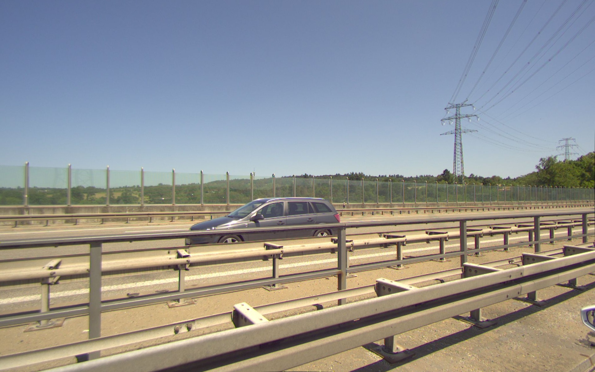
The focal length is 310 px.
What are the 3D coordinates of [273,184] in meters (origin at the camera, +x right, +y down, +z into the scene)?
(-2.25, -0.30, 26.22)

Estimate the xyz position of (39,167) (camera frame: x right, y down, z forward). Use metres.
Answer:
(-15.69, -1.18, 18.37)

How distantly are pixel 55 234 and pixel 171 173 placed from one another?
9.45m

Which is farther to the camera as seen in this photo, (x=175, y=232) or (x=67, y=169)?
(x=67, y=169)

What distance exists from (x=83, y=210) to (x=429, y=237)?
20.4 m

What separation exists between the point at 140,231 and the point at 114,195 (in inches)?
313

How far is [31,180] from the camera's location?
1774 centimetres

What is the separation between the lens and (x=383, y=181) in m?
33.0

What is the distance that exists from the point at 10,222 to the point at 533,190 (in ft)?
212

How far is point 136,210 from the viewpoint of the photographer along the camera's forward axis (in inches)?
766

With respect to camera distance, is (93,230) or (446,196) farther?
(446,196)

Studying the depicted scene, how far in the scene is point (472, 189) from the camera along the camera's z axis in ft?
136

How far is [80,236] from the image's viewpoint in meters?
12.2

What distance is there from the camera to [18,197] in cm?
1756

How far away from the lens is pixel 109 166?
1989cm

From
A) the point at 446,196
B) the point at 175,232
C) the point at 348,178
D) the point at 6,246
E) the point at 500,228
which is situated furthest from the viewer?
the point at 446,196

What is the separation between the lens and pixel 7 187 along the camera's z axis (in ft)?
56.9

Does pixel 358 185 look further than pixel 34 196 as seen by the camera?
Yes

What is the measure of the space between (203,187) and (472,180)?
35.9 m

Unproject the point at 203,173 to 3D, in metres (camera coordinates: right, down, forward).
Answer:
(-7.26, -1.06, 23.04)

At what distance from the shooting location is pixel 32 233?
44.2ft

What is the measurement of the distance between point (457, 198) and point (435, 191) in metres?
4.74

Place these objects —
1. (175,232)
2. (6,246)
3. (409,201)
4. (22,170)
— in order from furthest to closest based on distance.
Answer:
(409,201) → (22,170) → (175,232) → (6,246)
